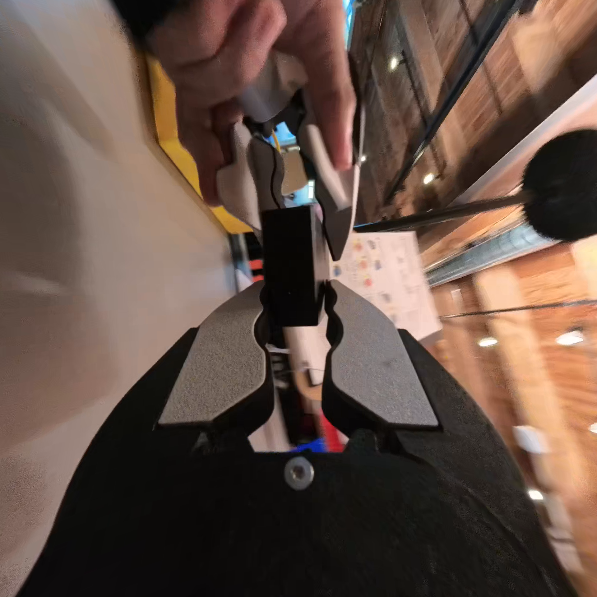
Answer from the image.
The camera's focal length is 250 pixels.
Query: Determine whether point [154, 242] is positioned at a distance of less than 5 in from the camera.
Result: No
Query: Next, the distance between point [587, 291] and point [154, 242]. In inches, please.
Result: 140.5 in
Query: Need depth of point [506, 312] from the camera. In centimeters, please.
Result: 305.6 cm
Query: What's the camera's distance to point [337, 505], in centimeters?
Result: 4.6 cm
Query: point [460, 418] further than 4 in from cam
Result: No
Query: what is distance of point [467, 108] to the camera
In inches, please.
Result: 128.2 in
